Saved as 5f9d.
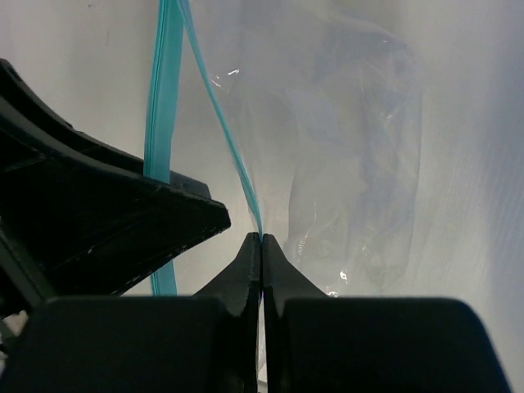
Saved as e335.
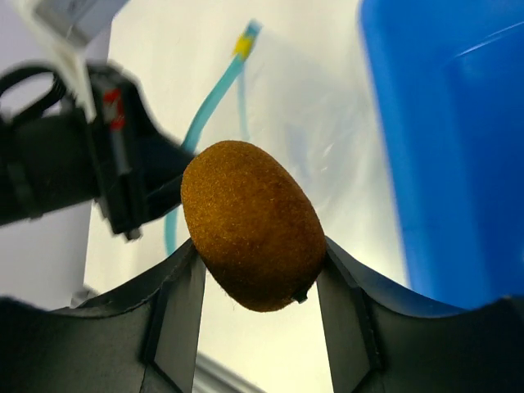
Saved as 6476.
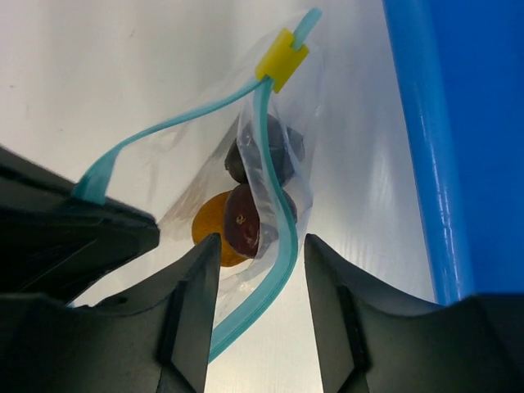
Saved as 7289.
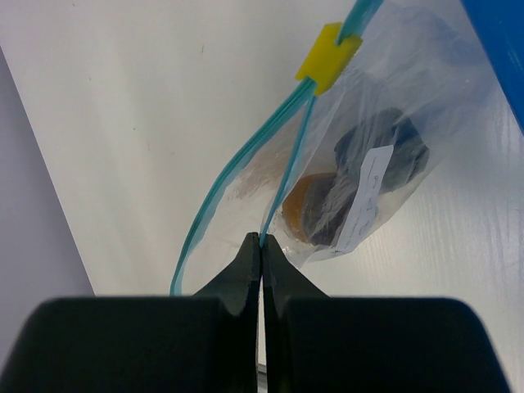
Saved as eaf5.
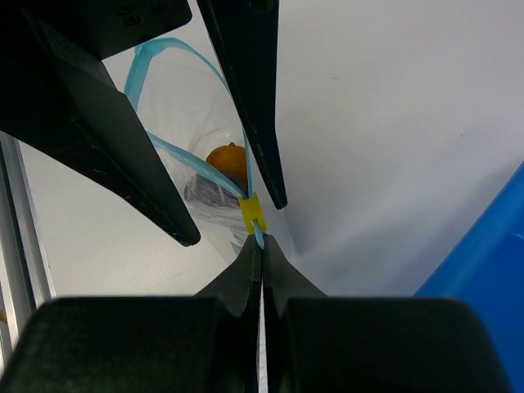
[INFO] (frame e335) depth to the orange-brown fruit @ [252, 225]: 10.9 centimeters.
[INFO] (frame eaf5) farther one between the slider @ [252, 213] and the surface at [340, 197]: The surface at [340, 197].
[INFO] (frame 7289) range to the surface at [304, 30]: 26.3 centimeters.
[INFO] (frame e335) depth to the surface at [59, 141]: 16.6 centimeters.
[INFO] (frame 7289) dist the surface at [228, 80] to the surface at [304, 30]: 9.1 centimeters.
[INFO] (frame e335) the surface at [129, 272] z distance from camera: 63.3 centimeters.
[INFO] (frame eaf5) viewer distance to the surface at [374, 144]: 36.0 centimeters.
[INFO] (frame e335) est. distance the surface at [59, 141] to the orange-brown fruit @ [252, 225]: 12.4 centimeters.
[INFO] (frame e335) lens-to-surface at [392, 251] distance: 33.1 centimeters.
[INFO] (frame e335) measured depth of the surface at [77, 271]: 78.3 centimeters.
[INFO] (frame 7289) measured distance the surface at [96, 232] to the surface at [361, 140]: 50.3 centimeters.
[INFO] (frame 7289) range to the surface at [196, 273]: 44.8 centimeters.
